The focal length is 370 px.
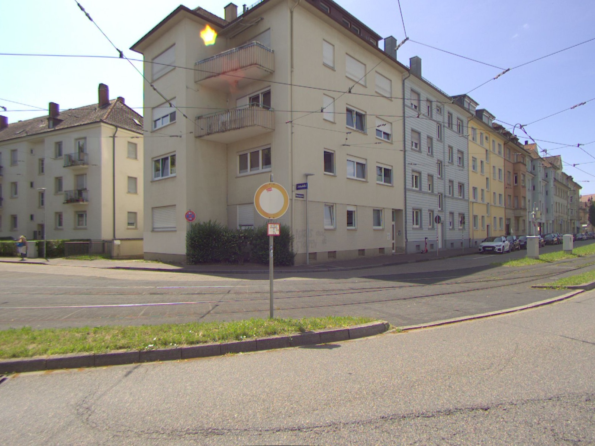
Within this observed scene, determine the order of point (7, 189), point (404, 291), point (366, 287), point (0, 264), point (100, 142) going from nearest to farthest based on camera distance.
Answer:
1. point (404, 291)
2. point (366, 287)
3. point (0, 264)
4. point (100, 142)
5. point (7, 189)

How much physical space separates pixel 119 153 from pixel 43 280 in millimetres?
20654

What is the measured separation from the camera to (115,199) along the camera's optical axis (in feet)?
97.2

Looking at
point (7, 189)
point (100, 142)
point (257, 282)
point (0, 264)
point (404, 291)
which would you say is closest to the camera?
point (404, 291)

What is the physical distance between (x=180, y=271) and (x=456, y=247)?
2544cm

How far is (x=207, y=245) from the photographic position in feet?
63.3

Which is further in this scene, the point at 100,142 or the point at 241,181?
the point at 100,142

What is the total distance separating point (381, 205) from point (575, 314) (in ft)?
62.2

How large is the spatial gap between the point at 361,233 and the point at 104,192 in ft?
66.7

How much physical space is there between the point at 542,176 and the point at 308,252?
6986cm

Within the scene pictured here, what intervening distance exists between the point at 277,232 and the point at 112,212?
1795 cm

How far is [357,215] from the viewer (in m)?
23.5

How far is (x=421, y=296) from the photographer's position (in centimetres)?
931

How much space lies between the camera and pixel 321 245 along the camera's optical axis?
68.0 feet

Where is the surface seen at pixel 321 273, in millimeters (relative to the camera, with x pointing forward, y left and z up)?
(14372, -942, -1909)

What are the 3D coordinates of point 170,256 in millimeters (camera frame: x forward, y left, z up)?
(20789, 7308, -1831)

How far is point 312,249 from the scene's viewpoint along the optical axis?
66.4ft

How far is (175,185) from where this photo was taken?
20479mm

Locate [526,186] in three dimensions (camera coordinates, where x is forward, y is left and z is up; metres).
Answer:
(61.83, -37.57, 5.76)

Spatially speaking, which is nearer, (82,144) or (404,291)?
(404,291)

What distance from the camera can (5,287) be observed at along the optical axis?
10.4m

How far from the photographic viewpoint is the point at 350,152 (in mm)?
23144

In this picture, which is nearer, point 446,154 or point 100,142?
point 100,142
